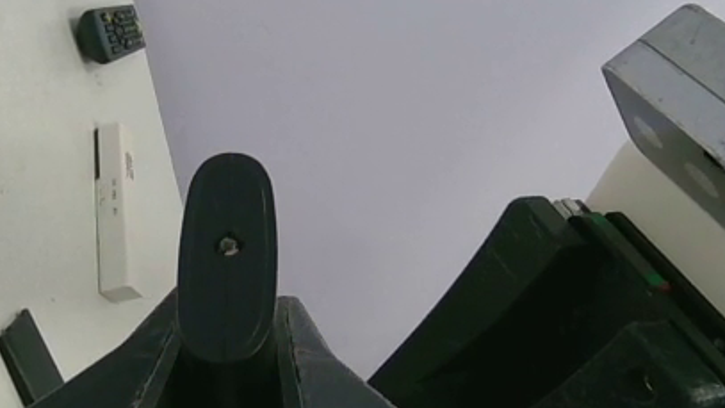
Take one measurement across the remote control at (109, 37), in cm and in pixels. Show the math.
True span ~ 4.3 cm
Opposite edges: (100, 8), (115, 57)
Span in pixels = sqrt((115 - 100)**2 + (57 - 8)**2) = 51 px
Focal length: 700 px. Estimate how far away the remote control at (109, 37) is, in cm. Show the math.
Depth = focal length * true span / span in pixels = 700 * 4.3 / 51 = 59.0 cm
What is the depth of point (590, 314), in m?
0.18
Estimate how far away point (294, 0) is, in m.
0.82
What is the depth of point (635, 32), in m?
0.77
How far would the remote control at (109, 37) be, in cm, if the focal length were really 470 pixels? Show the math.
Depth = focal length * true span / span in pixels = 470 * 4.3 / 51 = 39.6 cm
